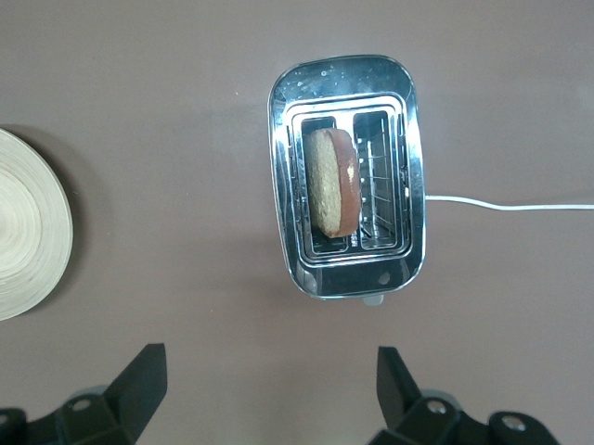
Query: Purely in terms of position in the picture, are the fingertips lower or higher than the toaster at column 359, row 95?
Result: Lower.
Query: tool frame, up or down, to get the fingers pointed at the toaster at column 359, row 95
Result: Up.
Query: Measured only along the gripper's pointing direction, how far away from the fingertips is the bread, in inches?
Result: 7.0 inches.
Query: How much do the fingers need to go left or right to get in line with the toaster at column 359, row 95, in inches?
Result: Right 2.9 inches.
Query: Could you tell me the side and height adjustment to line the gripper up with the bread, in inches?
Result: Right 1.6 inches / up 4.0 inches.
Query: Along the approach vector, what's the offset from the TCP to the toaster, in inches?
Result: 8.3 inches.
